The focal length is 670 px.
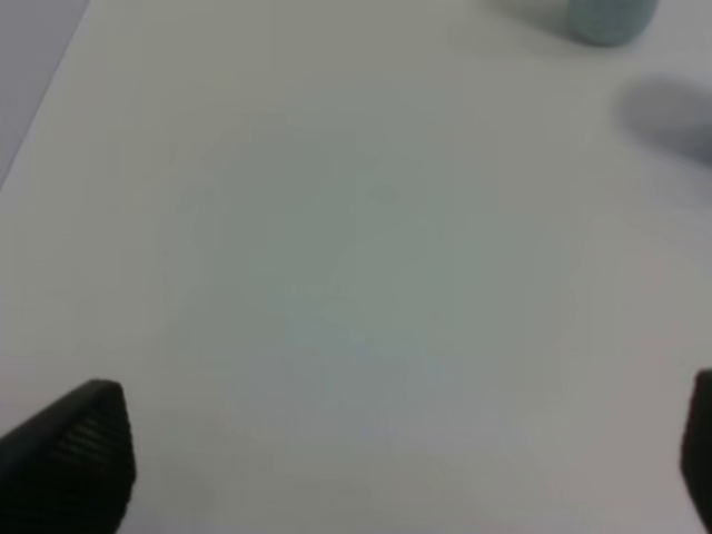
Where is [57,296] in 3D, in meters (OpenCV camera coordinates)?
(-0.173, 0.019, 0.397)

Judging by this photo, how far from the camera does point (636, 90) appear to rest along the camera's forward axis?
0.48 metres

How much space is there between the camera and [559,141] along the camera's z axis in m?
0.46

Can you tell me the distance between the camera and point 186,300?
0.39 metres

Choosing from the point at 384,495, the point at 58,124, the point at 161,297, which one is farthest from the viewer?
the point at 58,124

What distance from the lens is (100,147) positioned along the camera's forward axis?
47.9 centimetres

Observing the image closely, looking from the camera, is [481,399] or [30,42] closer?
[481,399]

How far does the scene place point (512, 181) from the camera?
43.5 cm

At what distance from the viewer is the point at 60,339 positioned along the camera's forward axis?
14.86 inches

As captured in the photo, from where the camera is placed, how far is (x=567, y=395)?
339mm

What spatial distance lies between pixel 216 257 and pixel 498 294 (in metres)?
0.17

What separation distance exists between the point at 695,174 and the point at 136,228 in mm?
353

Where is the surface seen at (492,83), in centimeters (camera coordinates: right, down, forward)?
(10.1, -13.1, 49.8)

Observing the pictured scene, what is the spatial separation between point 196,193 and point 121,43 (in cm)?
19.6

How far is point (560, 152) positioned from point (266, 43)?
25.1 centimetres

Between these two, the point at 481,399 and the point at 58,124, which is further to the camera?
the point at 58,124

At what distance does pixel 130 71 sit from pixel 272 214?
20.0 centimetres

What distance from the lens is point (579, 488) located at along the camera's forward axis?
0.31 meters

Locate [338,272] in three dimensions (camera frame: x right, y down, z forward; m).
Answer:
(-0.009, 0.005, 0.396)

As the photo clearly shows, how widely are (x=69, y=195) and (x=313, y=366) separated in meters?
0.21

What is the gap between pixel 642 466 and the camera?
12.42 inches

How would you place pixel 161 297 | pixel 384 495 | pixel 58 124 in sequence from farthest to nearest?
pixel 58 124 → pixel 161 297 → pixel 384 495

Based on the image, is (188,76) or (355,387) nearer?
(355,387)
